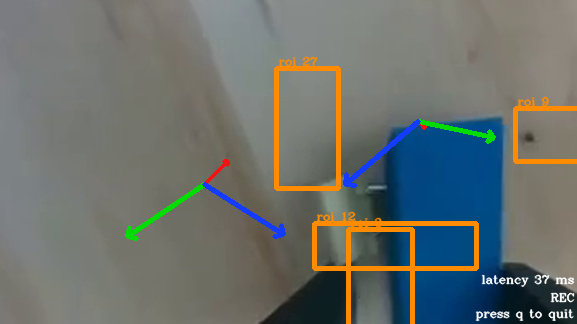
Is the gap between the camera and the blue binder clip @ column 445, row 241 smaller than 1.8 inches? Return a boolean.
False
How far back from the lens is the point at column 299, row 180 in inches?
It's 3.9 inches away.
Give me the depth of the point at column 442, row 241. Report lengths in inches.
3.6 inches, roughly.
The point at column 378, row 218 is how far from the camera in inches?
I'd estimate 3.9 inches.
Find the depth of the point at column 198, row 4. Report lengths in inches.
The camera is 3.7 inches from the point at column 198, row 4.
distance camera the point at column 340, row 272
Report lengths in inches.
It's about 3.8 inches away.
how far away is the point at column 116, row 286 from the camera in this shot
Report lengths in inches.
Close to 4.1 inches.
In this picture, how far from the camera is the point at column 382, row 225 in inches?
Looks like 3.9 inches.
